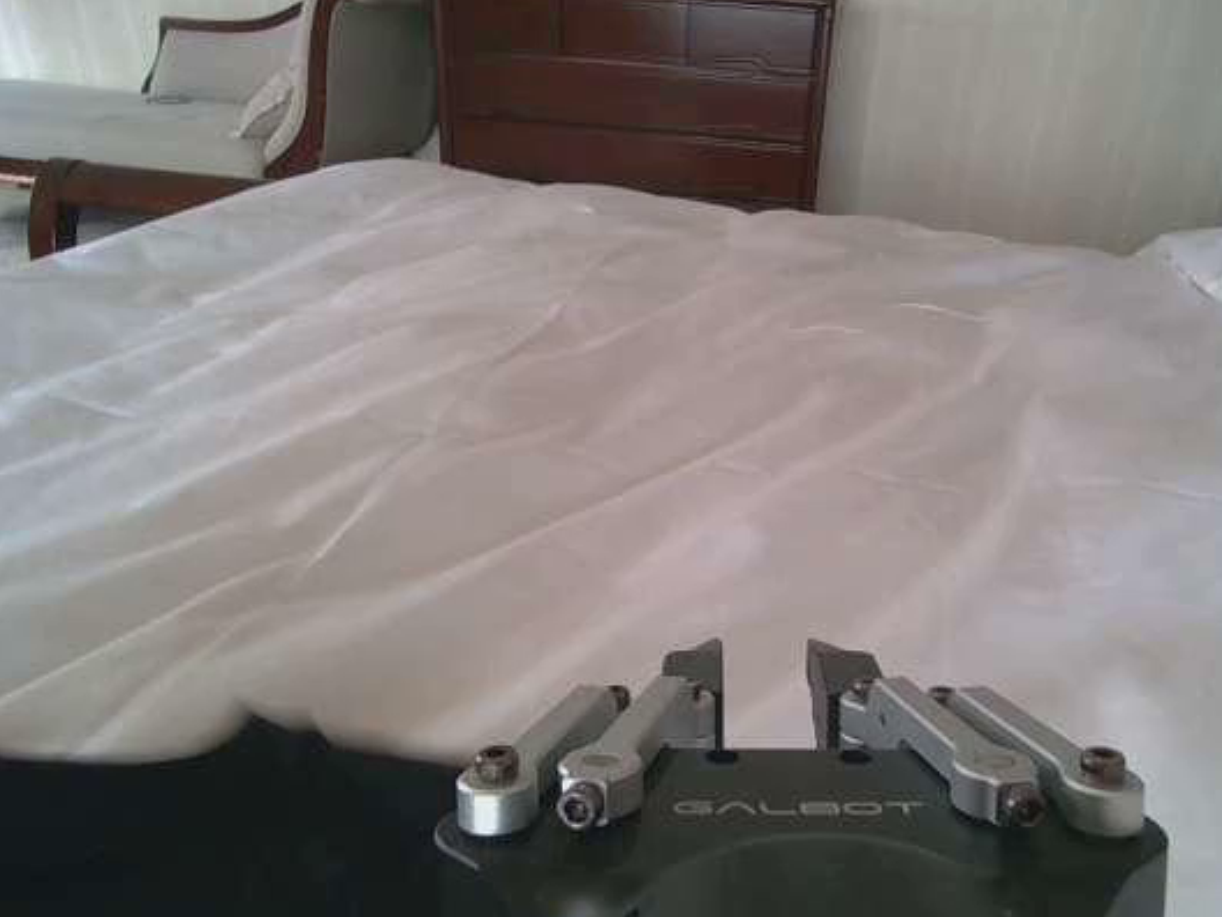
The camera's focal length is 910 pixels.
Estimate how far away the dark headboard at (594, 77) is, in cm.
264.2
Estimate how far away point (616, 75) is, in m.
2.573
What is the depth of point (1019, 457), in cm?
58.9
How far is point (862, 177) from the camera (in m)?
3.061
